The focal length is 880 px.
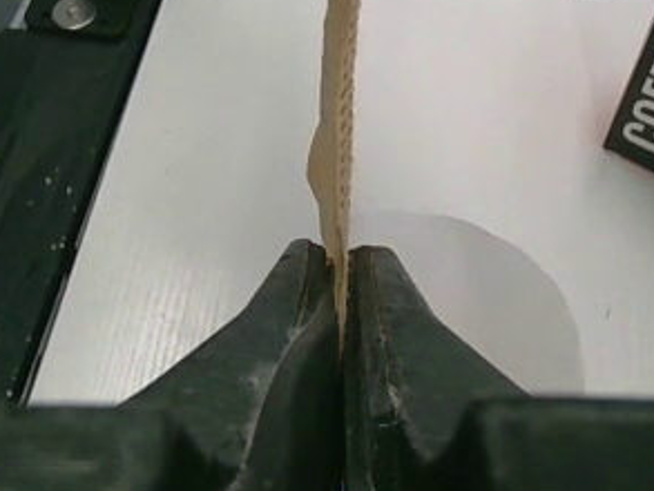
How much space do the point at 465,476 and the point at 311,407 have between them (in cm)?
5.3

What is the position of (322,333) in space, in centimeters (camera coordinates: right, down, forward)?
(0.0, 1.0, 10.4)

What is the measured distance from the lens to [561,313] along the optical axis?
284mm

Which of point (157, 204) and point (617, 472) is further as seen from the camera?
point (157, 204)

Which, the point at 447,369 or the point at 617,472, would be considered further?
the point at 447,369

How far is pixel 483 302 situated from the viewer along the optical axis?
289 millimetres

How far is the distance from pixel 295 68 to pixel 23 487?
1.796 ft

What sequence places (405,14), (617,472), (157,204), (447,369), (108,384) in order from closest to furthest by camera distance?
(617,472) < (447,369) < (108,384) < (157,204) < (405,14)

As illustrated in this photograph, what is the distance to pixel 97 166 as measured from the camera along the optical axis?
21.02 inches

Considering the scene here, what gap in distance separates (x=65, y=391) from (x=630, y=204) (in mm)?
336

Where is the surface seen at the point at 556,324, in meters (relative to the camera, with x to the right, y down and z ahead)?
(0.074, 0.025, 0.283)

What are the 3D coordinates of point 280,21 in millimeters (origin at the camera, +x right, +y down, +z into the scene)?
(-32, -152, 585)

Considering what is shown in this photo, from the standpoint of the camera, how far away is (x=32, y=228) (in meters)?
0.51

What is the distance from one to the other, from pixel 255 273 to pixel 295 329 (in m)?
0.40

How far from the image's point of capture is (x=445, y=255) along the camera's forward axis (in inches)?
11.64

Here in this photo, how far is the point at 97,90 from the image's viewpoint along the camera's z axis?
1.828 feet

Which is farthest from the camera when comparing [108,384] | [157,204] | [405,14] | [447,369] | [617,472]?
[405,14]

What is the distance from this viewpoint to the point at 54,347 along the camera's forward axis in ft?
1.58

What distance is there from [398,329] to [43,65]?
1.693 feet

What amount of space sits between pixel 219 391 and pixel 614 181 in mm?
479

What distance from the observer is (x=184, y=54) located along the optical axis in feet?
1.88

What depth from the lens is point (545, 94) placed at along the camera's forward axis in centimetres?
55.5
